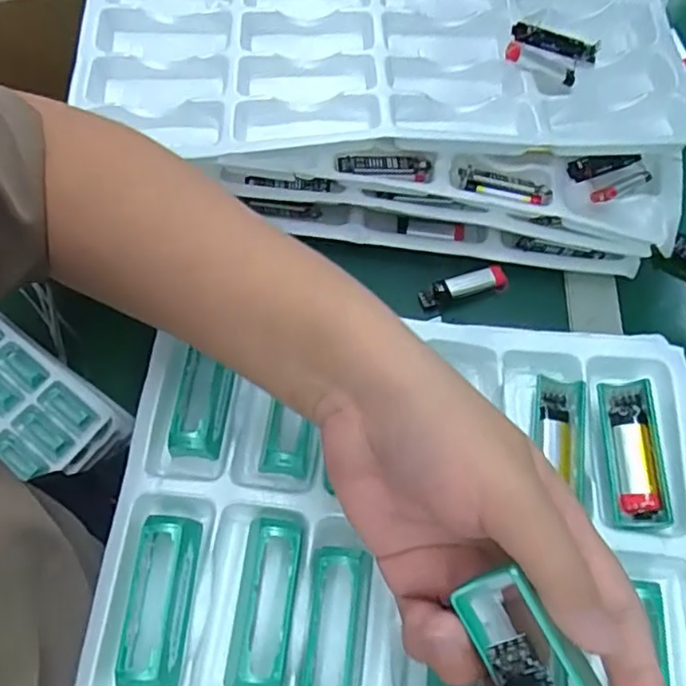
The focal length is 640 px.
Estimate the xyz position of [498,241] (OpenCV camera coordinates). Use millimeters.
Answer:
(125, -82, 515)

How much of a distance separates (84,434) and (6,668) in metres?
0.772

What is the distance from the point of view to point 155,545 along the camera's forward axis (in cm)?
33.2

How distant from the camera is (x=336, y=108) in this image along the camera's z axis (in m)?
0.474

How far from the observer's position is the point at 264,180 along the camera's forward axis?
486 millimetres

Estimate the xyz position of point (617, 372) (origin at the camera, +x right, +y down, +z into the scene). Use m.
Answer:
(0.163, 0.017, 0.383)

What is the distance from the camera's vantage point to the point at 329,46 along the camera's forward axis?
0.515 metres

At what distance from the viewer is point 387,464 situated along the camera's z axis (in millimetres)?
236

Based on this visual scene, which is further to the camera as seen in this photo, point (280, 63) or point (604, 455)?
point (280, 63)

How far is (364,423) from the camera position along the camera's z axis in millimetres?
241

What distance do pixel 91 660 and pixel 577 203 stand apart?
17.57 inches

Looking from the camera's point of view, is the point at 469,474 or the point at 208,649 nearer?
the point at 469,474

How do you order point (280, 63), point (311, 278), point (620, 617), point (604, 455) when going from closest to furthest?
1. point (620, 617)
2. point (311, 278)
3. point (604, 455)
4. point (280, 63)

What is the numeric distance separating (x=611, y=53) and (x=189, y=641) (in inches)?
20.25

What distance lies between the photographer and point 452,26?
1.744 feet

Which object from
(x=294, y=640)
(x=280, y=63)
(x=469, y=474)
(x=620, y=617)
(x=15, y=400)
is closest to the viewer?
(x=469, y=474)

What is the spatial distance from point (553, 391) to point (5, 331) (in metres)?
0.954

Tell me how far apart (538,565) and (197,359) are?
229 mm

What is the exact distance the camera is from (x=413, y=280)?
1.741 ft

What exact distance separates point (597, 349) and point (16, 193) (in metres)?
0.325

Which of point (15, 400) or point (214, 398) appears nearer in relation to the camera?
point (214, 398)

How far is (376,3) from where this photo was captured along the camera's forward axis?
51.5 cm

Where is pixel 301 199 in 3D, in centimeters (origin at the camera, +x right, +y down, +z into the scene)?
(-3.2, -11.2, 49.6)
